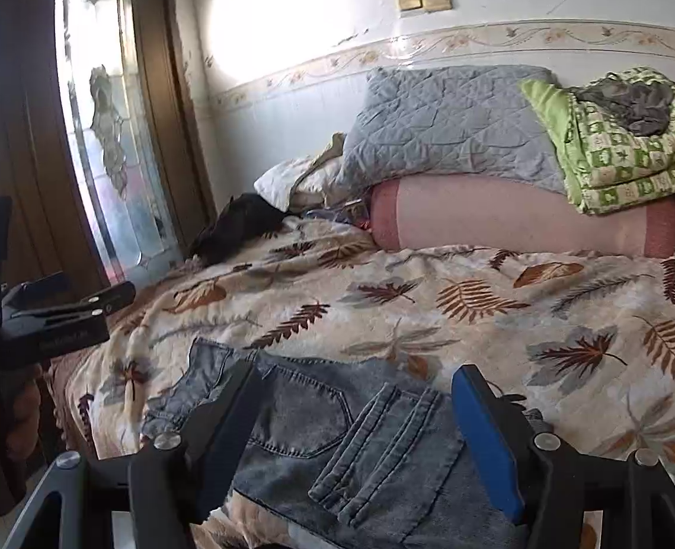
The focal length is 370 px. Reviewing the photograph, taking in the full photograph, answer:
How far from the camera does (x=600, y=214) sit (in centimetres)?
65.0

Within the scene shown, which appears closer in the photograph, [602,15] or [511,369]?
[511,369]

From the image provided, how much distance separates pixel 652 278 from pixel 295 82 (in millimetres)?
1284

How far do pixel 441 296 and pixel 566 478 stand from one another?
0.604 metres

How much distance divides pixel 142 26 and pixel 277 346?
1487 millimetres

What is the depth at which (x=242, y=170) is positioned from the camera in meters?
1.538

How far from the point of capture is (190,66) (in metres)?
1.352

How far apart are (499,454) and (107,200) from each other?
1.435 meters

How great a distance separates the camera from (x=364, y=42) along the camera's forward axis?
1044mm

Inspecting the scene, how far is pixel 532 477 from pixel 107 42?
167.0cm

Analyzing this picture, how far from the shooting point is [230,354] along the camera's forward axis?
0.510 meters

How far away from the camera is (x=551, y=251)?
729 millimetres

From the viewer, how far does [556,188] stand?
68.5 cm

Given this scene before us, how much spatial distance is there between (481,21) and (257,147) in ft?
3.288

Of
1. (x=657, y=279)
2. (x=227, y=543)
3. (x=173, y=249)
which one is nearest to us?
(x=227, y=543)

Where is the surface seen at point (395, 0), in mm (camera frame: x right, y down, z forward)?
(177, -888, 924)

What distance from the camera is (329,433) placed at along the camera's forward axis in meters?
0.376

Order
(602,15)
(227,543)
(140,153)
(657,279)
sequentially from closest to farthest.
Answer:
(227,543)
(657,279)
(602,15)
(140,153)

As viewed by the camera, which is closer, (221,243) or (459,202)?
(459,202)

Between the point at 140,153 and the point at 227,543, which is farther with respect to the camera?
the point at 140,153

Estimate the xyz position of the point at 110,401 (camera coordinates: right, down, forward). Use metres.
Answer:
(-0.382, 0.211, 0.498)

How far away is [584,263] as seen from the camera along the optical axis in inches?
25.07

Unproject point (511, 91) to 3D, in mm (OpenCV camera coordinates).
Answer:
(435, -466, 762)
